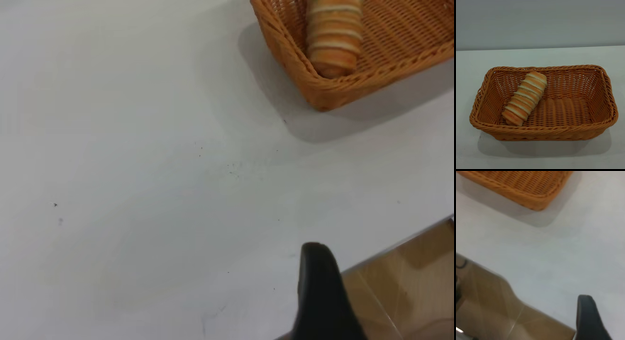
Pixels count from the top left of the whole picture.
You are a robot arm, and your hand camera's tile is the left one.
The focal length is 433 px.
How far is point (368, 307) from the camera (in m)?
1.22
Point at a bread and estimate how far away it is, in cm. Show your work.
Pixel: (331, 35)
Edge pixels: (307, 38), (362, 39)
Apparent size = √((362 - 307)² + (39 - 38)²) = 55 px
Real size ≈ 6.1 cm
Depth = focal length · real size / apparent size = 433 · 6.1 / 55 = 48.0 cm
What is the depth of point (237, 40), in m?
0.57
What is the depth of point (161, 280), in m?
0.43
